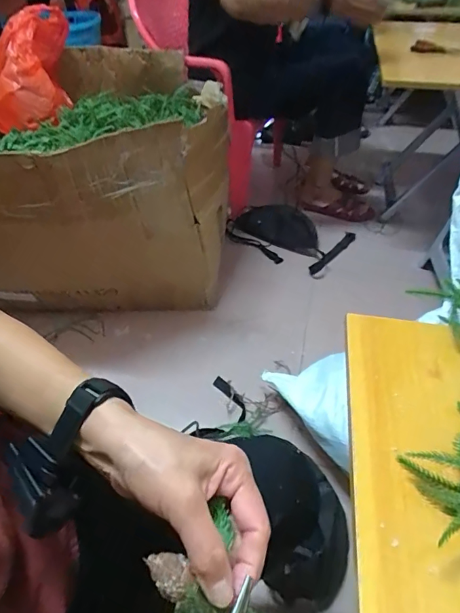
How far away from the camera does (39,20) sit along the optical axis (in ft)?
3.587

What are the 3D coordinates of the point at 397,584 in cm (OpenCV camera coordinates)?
(10.9, 18.0, 28.0)

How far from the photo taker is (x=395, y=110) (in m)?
1.982

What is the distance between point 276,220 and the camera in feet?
4.468

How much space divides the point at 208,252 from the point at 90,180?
366mm

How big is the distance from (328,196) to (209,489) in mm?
1350

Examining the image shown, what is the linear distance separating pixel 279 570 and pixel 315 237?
99.4 centimetres

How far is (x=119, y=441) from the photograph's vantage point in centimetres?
26.8

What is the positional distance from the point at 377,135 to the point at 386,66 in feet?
3.318

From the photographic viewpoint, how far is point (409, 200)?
4.665 ft

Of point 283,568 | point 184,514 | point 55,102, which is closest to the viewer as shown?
point 184,514

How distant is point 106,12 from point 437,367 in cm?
277.3

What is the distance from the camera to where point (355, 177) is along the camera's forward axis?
61.90 inches

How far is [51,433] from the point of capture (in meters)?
0.300

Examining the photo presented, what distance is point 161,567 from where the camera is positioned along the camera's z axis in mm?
248

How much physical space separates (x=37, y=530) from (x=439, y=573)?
0.852ft

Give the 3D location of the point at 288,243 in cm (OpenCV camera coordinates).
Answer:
(19.2, -21.1, 137.5)

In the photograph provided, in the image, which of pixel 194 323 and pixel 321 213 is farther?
pixel 321 213

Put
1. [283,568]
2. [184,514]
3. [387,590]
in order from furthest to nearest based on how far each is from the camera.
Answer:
[283,568]
[387,590]
[184,514]

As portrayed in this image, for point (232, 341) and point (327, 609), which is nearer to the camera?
point (327, 609)

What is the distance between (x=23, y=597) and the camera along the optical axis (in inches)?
12.04

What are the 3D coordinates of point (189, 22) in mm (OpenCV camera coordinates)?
(-118, -832, 1181)
